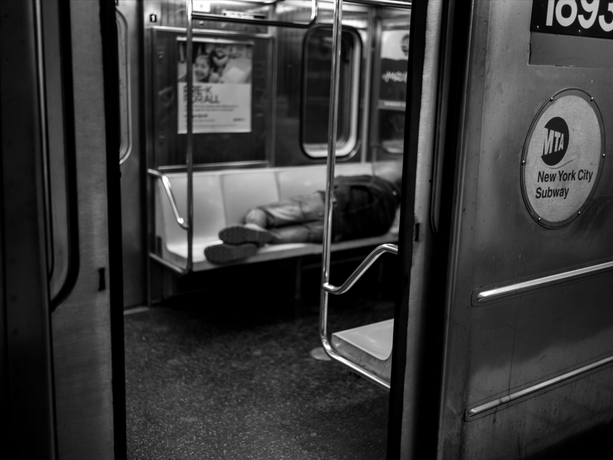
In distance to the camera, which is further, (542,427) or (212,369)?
(212,369)

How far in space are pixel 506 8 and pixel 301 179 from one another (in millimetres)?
4189

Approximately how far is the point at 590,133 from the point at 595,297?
2.64 ft

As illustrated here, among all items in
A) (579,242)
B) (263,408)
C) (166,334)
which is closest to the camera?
(579,242)

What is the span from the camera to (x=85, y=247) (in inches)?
71.5

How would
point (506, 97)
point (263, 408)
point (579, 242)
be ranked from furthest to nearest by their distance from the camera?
1. point (263, 408)
2. point (579, 242)
3. point (506, 97)

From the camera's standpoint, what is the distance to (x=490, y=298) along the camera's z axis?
2648 millimetres

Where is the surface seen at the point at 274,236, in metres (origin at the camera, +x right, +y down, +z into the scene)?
(-0.28, 0.05, 5.73)

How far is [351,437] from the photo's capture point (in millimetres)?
3653

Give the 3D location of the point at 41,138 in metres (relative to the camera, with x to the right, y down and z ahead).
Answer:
(-0.66, -0.23, 1.67)

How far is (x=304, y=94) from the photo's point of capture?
21.1 feet

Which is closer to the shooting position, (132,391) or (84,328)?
(84,328)

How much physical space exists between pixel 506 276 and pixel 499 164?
0.47 meters

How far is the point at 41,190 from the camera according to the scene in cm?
169

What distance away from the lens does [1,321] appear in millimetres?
1695

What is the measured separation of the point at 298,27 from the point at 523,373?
159 inches

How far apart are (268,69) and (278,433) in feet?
11.9

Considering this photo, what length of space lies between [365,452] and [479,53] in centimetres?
214

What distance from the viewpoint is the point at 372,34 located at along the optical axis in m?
6.80

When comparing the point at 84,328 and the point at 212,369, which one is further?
the point at 212,369

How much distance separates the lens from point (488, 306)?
2.65 metres

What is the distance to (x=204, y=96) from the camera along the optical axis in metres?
5.83

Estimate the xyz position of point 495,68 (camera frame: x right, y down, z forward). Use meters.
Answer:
(0.69, -0.59, 2.44)
